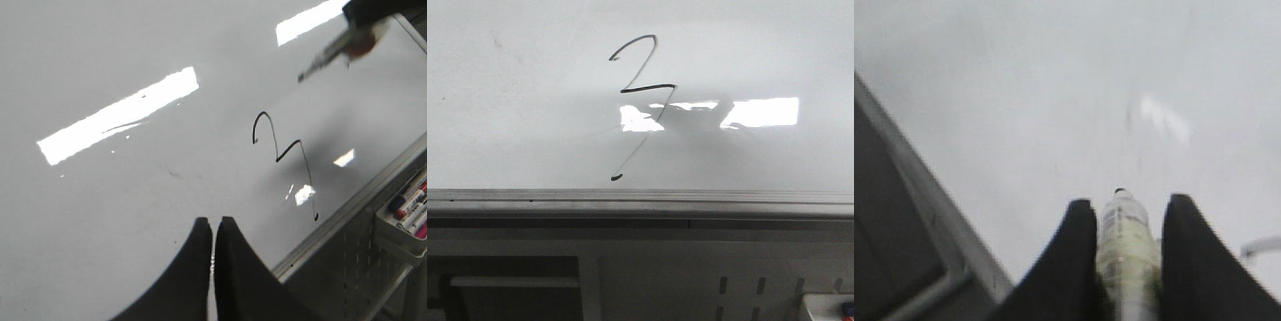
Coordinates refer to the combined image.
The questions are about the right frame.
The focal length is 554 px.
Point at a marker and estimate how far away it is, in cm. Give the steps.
Position in the image: (1124, 271)
Endpoints: (1101, 282), (1160, 279)
Size in the image = sqrt((1160 - 1101)^2 + (282 - 279)^2) = 59 px
Physical size: about 1.0 cm
Distance from the camera = focal length * physical size / size in the image = 554 * 1.0 / 59 = 9.4 cm
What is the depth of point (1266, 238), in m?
0.299
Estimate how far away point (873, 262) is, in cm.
119.8
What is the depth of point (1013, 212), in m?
0.425
